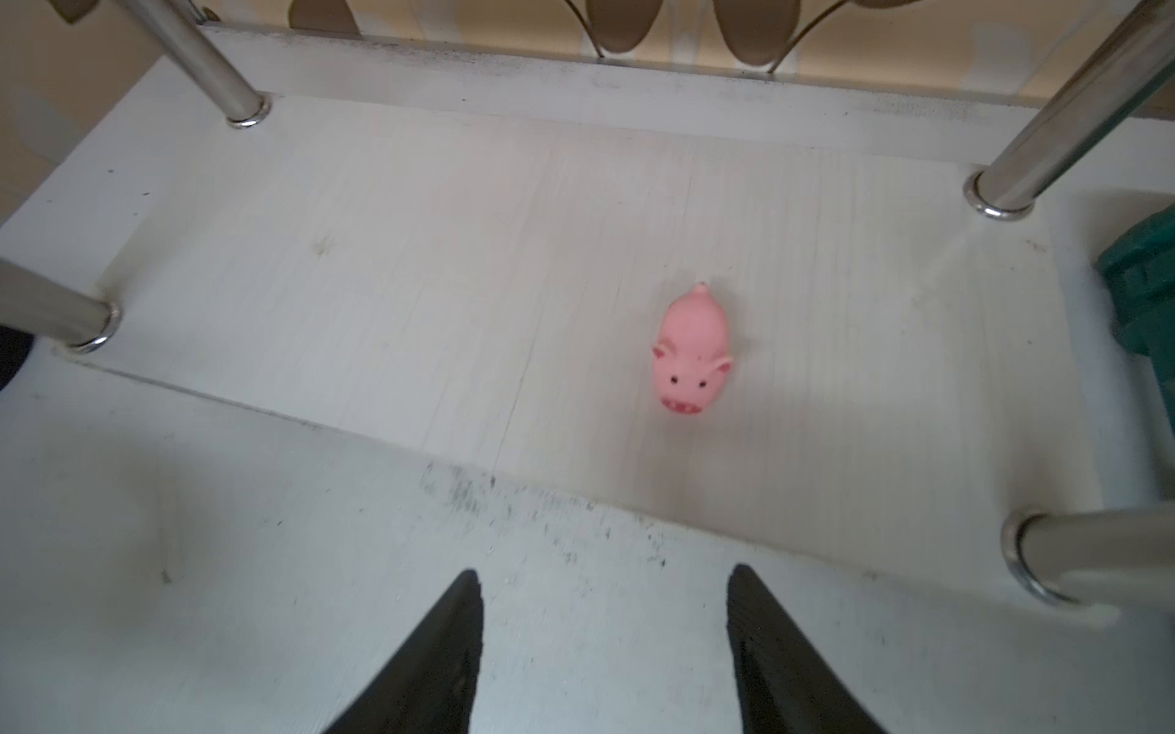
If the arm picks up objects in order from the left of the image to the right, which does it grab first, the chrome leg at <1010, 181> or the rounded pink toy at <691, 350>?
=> The rounded pink toy
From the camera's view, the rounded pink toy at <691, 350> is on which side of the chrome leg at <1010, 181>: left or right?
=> Left
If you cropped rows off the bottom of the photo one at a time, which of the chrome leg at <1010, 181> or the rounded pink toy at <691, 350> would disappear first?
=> The rounded pink toy
